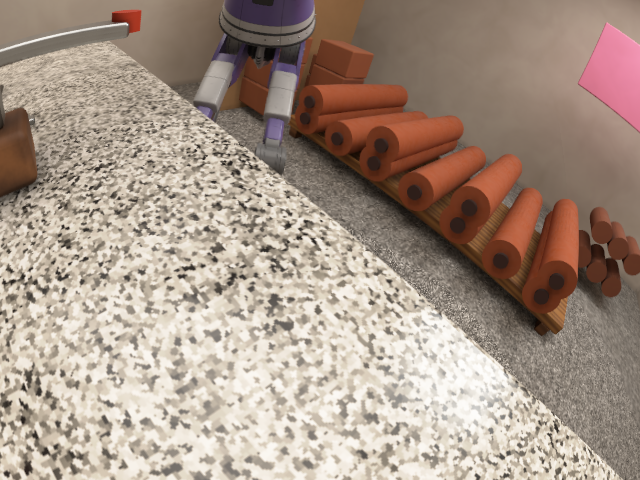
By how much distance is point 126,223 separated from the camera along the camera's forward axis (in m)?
0.19

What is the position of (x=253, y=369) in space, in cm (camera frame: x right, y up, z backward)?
(-3.3, -6.4, -14.5)

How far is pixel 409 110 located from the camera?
299.8 centimetres

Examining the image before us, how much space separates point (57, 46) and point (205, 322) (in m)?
0.23

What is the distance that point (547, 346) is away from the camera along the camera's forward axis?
117.5 cm

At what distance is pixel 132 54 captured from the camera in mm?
1686

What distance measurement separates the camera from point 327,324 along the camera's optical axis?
0.18 m

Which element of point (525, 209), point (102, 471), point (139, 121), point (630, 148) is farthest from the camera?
point (630, 148)

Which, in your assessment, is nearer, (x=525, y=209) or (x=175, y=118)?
(x=175, y=118)

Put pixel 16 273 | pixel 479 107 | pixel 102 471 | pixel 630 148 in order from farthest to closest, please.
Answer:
pixel 479 107 → pixel 630 148 → pixel 16 273 → pixel 102 471

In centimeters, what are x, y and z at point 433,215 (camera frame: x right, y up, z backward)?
(53.9, 11.6, -143.7)

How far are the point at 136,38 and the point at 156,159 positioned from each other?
222.2 centimetres

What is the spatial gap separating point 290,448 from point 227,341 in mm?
62

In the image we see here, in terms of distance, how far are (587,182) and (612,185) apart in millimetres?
246

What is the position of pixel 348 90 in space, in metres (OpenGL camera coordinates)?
(0.160, 0.838, -1.637)

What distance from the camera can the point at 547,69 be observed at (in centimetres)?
189.9

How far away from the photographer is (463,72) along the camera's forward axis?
2442 mm

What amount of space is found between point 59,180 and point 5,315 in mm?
127

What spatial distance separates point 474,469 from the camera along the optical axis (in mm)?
126

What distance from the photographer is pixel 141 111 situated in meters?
0.30

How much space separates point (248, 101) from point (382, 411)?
2.10 metres

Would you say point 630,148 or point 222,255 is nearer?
point 222,255

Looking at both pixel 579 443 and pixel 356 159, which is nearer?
pixel 579 443
